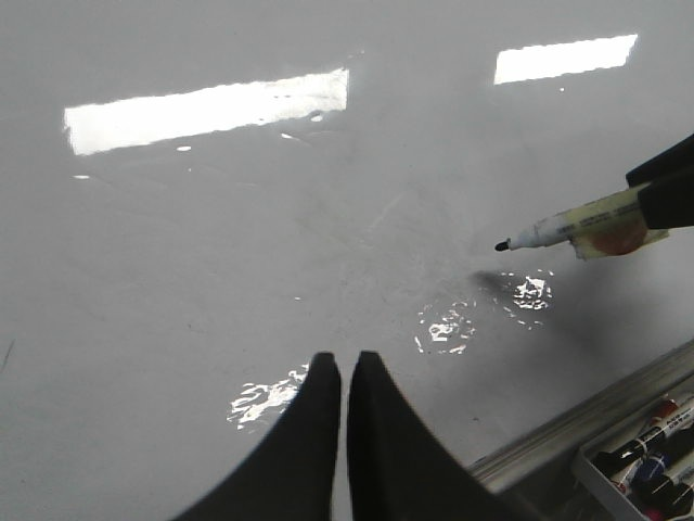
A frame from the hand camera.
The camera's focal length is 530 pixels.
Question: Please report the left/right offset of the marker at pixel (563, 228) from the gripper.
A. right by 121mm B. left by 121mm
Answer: A

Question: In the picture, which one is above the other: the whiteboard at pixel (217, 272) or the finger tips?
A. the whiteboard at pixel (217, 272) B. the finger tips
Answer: A

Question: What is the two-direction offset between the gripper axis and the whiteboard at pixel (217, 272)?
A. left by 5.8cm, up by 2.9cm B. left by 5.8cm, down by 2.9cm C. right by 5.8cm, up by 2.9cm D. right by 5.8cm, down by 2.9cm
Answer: B

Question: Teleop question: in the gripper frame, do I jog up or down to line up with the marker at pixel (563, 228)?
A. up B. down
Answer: B

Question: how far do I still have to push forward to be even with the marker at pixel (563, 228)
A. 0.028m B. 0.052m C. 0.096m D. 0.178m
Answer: D

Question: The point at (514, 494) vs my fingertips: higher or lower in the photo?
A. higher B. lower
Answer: B

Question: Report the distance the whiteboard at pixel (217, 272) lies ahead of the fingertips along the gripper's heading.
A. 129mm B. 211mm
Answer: A

